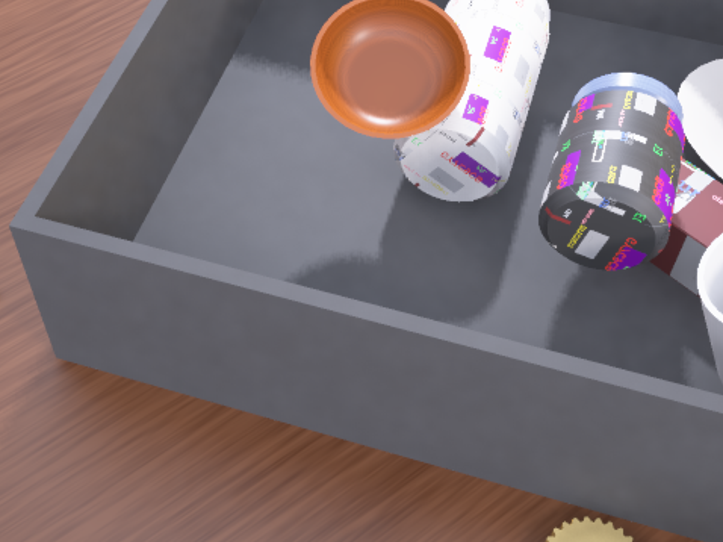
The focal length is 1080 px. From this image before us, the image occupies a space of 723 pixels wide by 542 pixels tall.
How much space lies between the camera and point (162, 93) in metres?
0.660

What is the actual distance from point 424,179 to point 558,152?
0.103m

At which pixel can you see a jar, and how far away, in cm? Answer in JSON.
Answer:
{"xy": [614, 173], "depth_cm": 57.0}

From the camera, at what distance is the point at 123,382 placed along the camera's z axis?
0.613m

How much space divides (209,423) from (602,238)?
0.238 m

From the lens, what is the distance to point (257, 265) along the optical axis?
2.178 ft

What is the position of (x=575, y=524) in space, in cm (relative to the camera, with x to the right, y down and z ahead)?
(11.1, 13.1, 56.2)

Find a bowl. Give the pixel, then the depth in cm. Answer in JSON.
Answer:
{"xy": [390, 65], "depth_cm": 66.2}

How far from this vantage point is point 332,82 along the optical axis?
0.652 meters

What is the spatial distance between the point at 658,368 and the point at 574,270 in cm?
8.1

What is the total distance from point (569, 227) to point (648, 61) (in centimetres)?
25.1

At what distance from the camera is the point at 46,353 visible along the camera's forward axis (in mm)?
623

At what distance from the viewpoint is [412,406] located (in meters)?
0.548

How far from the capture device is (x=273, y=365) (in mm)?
557

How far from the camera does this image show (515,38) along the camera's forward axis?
69.4 centimetres

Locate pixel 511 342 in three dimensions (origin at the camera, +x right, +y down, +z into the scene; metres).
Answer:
(0.069, 0.033, 0.495)
